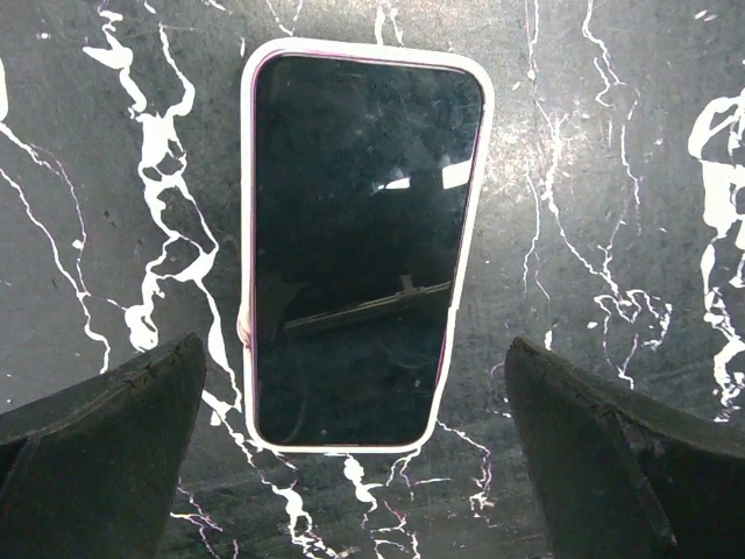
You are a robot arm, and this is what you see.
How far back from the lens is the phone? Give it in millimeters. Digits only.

151

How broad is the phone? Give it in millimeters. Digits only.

75

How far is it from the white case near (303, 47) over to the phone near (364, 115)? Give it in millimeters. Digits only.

26

